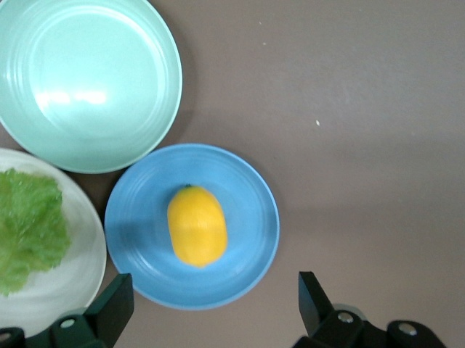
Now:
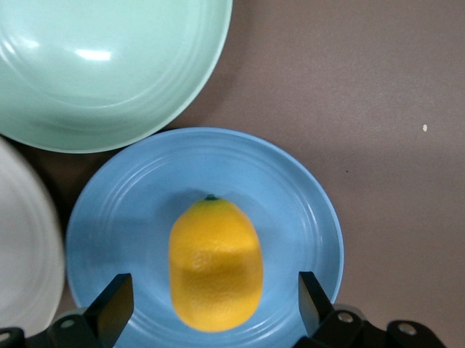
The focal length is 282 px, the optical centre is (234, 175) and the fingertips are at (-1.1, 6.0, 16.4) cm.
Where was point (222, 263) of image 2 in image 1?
[199, 221]
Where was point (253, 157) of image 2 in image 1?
[212, 158]
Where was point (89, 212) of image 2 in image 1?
[116, 208]
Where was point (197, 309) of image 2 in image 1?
[189, 250]
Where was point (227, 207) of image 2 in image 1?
[198, 189]
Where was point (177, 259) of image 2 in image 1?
[173, 223]
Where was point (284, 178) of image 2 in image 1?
[233, 168]
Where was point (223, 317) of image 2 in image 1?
[205, 253]
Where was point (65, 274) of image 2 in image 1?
[107, 247]
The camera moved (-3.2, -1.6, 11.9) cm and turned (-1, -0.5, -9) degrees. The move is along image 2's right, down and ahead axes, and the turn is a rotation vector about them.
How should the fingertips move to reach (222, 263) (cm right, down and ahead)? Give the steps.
Same point in image 1: (199, 221)
Lens distortion: small
Corrected for the turn = (199, 221) rotated by (1, 0.5, 9) degrees = (195, 210)
Disparity in y = 210 - 263 = -53 px
Pixels from centre = 210 - 175 = 35 px
Depth = (focal length × move down - pixels from centre × move ahead) / disparity = (282 × (-1.6) - 35 × 11.9) / (-53) = (-451.2 - 416.5) / (-53) = -867.7 / (-53) = 16.4 cm
Right of the camera = (x - centre x) × depth / focal length = (222 - 234) × 16.4 / 282 = -0.7 cm
Down from the camera = (y - centre y) × depth / focal length = (263 - 175) × 16.4 / 282 = 5.1 cm
From the fingertips = (right, down, depth) - fingertips = (-0.7, 5.1, 16.4) - (-1.1, 6.0, 16.4) = (0.4, -0.9, 0.0) cm
Between the fingers? yes
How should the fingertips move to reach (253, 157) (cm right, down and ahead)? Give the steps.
Same point in image 1: (212, 158)
Lens distortion: small
Corrected for the turn = (212, 158) rotated by (1, 0.5, 9) degrees = (218, 150)
Disparity in x = 218 - 253 = -35 px
Pixels from centre = 218 - 234 = -16 px
Depth = (focal length × move right - pixels from centre × move ahead) / disparity = (282 × (-3.2) - (-16) × 11.9) / (-35) = (-902.4 - (-190.4)) / (-35) = -712 / (-35) = 20.3 cm
Right of the camera = (x - centre x) × depth / focal length = (253 - 234) × 20.3 / 282 = 1.4 cm
Down from the camera = (y - centre y) × depth / focal length = (157 - 175) × 20.3 / 282 = -1.3 cm
From the fingertips = (right, down, depth) - fingertips = (1.4, -1.3, 20.3) - (-1.1, 6.0, 16.4) = (2.5, -7.3, 3.9) cm
Between the fingers? no
